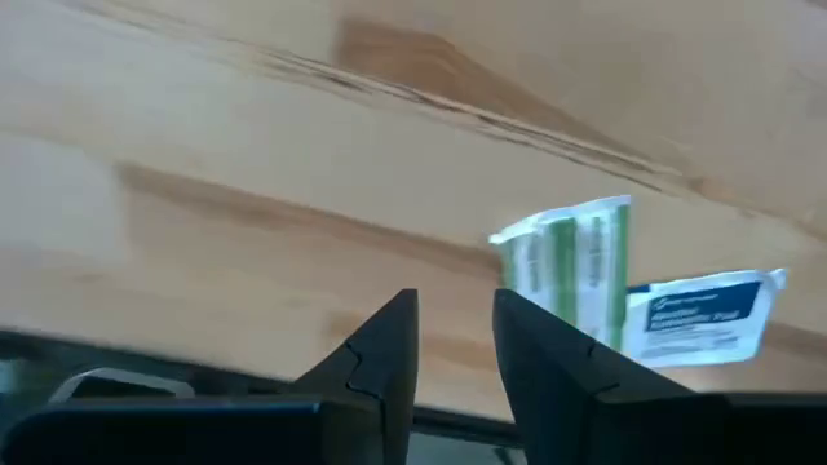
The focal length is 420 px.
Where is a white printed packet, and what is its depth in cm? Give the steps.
Position in the image: (699, 317)
Edges: (626, 326), (769, 314)
Size in the image = √((769 − 626)² + (326 − 314)²) = 144 px
Actual size ≈ 5.5 cm
Depth = focal length × actual size ÷ size in the image = 420 × 5.5 ÷ 144 = 16.0 cm
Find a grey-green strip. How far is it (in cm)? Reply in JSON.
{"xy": [567, 279], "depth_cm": 14.8}
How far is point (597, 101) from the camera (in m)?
0.110
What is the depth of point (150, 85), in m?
0.107
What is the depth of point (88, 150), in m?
0.119
